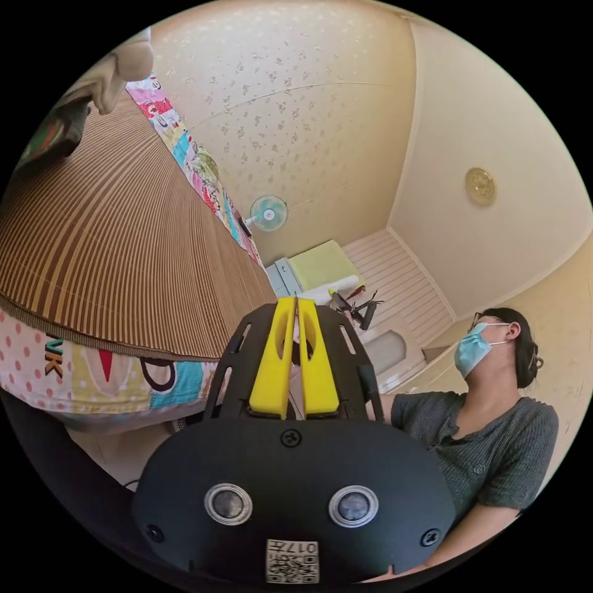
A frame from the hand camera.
Report the depth value at pixel 294,259.
1: 12.6 feet
2: 38.8 feet
3: 26.7 feet
4: 18.3 feet
Answer:
1
How far is pixel 294,259 from pixel 403,333?
1: 9.7 feet
2: 4.4 feet
3: 14.4 feet
4: 6.6 feet
Answer:
1
how far away is pixel 414,357 from the camera in this shot
1: 5.8 feet
2: 10.5 feet
Answer:
2
From the camera's point of view, is pixel 436,327 more than 5 feet away?
1: No
2: Yes
Answer:
2
Find the depth of pixel 388,365.
1: 16.1 feet
2: 7.3 feet
3: 10.8 feet
Answer:
3
